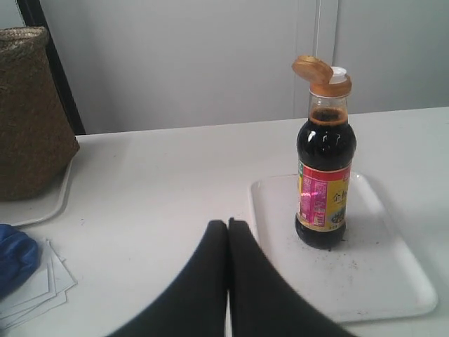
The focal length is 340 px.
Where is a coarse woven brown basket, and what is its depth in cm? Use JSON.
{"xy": [31, 111], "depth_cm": 54.9}
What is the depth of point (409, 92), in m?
1.130
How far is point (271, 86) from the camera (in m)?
1.113
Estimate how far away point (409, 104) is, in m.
1.151
